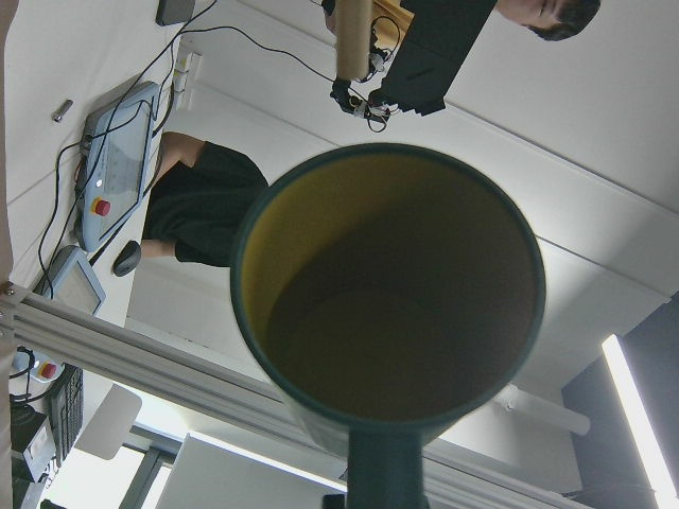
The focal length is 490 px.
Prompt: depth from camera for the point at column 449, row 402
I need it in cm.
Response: 16.8

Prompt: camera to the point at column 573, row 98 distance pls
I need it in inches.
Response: 87.3

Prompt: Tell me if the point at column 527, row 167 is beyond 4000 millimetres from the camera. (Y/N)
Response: N

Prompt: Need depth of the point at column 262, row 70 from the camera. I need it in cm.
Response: 233.0

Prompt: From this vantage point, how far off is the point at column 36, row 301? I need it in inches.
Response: 21.2

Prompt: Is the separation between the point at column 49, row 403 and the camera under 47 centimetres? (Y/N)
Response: N

